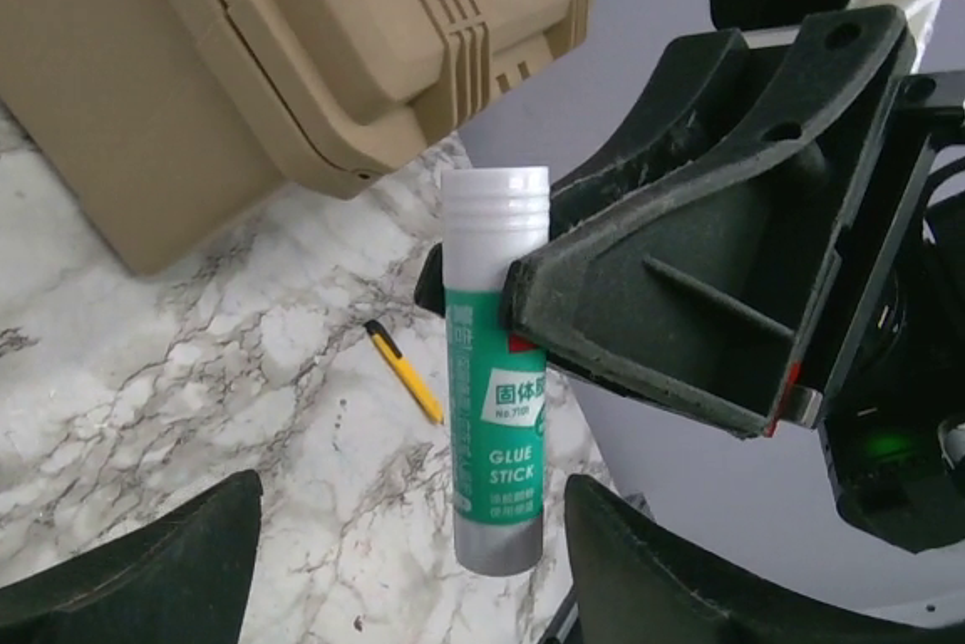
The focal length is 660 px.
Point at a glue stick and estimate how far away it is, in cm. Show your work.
Location: (496, 208)
Endpoints: (495, 170), (495, 576)
Apparent size = 576 − 170 = 406 px
Actual size ≈ 7.5 cm
Distance from the camera = focal length × actual size / apparent size = 660 × 7.5 / 406 = 12.2 cm
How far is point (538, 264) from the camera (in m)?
0.112
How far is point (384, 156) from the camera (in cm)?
27.9
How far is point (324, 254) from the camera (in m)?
0.522
